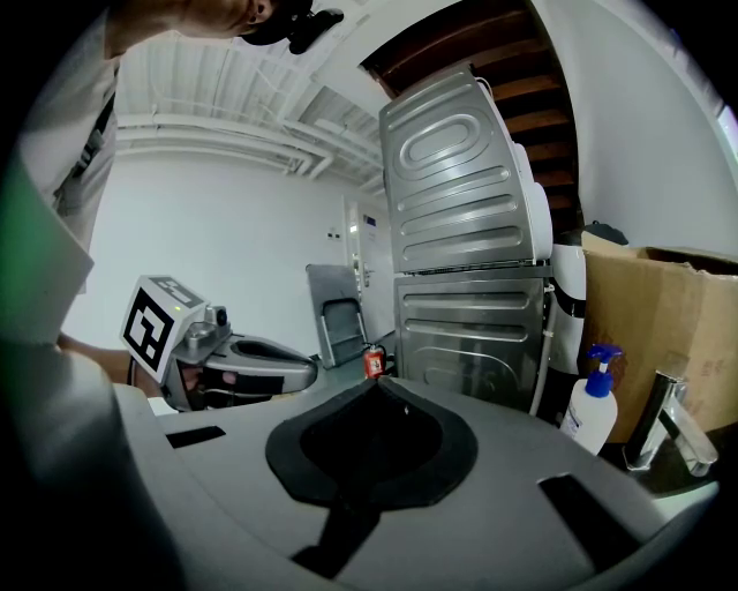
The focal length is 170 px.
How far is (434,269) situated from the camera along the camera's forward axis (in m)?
0.56

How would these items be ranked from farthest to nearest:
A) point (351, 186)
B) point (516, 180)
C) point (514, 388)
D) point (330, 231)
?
point (351, 186) > point (330, 231) > point (514, 388) > point (516, 180)

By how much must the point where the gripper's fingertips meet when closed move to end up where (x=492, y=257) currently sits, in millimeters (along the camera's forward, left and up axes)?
(320, -334, 151)

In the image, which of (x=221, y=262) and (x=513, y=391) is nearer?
(x=513, y=391)

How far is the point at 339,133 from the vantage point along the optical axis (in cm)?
127.1

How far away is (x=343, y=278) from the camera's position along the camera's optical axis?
1966mm

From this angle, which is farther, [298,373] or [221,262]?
[221,262]

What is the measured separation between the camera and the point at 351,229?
89.40 inches

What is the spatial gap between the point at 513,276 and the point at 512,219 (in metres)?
0.15

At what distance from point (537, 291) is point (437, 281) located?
0.29 meters

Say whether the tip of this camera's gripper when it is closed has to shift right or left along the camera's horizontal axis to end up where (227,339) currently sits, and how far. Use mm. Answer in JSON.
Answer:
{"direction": "left", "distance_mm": 155}

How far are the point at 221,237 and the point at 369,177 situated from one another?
6.990ft

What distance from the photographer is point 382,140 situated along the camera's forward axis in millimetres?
627

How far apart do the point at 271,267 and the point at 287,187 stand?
0.94 metres

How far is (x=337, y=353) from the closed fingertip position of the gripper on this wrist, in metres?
1.80

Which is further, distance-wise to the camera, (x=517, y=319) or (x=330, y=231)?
(x=330, y=231)

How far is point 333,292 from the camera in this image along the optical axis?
72.60 inches

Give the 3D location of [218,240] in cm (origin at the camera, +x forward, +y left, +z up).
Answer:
(119.0, 139.2, 46.4)

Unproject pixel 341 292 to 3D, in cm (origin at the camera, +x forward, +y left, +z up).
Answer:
(192.6, 38.2, 0.6)

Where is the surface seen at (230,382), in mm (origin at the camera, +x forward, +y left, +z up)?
(110, 122, -75)

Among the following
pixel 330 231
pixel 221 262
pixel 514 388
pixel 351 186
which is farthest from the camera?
pixel 351 186

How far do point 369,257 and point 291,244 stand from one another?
1.07m

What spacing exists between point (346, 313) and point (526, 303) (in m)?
1.73

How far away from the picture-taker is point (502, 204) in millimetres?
387

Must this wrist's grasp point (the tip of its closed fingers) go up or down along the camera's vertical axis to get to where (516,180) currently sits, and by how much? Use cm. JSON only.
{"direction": "up", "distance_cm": 36.0}

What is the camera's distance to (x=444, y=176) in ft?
1.59

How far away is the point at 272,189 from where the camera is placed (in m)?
1.54
